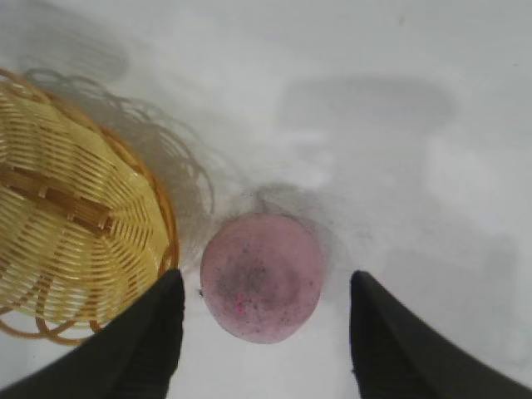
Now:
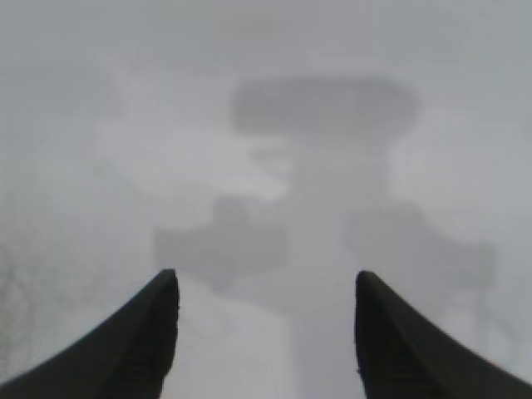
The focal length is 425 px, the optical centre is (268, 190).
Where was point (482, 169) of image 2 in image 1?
out of view
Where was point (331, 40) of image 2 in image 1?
out of view
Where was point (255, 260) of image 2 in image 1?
[444, 233]
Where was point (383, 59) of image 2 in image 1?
out of view
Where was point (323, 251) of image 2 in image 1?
[517, 246]
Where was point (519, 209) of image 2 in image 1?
out of view
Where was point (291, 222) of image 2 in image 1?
[495, 208]
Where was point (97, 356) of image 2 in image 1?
on the gripper
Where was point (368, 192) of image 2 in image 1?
out of view
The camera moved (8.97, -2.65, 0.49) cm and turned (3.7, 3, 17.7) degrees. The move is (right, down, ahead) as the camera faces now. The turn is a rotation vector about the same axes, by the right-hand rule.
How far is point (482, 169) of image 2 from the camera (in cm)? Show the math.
Match in image 1: out of view, so can't triangulate
Depth ≈ 21.1 cm
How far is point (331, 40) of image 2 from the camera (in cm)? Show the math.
Match in image 1: out of view, so can't triangulate
Depth ≈ 20.9 cm
